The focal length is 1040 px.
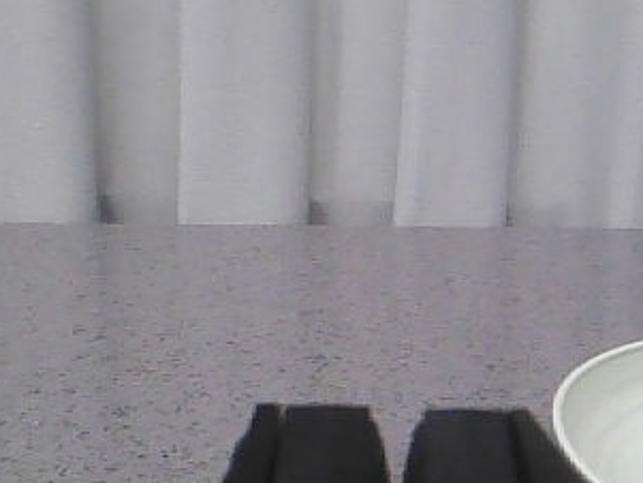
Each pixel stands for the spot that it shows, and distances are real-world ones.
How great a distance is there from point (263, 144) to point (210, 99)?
0.152 feet

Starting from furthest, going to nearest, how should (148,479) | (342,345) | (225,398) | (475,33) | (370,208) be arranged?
(370,208)
(475,33)
(342,345)
(225,398)
(148,479)

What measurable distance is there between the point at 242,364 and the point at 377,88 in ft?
0.96

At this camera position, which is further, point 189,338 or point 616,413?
point 189,338

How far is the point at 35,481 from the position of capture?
377mm

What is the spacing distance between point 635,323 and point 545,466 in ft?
1.50

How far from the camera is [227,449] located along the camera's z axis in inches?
15.68

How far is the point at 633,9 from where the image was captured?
0.68 m

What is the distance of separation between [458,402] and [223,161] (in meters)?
0.34

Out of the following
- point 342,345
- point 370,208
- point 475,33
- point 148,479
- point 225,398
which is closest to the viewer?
point 148,479

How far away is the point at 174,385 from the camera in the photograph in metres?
0.46

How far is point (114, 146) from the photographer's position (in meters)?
0.75

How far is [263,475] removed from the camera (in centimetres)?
9.9

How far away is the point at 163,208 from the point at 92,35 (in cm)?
12.8

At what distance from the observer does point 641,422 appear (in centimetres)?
39.9

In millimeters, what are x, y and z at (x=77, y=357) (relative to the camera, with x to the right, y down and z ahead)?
(-112, 54, 495)

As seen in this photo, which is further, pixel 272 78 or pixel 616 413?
pixel 272 78

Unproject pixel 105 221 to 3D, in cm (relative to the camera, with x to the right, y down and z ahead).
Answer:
(-15.4, -1.5, 76.5)

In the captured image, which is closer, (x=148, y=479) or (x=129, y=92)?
(x=148, y=479)

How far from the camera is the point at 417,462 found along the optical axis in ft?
0.35

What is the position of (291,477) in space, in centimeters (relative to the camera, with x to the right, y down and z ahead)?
(-0.3, 2.2, 9.9)

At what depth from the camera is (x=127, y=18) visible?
2.381 ft

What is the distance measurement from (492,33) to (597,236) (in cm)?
15.6
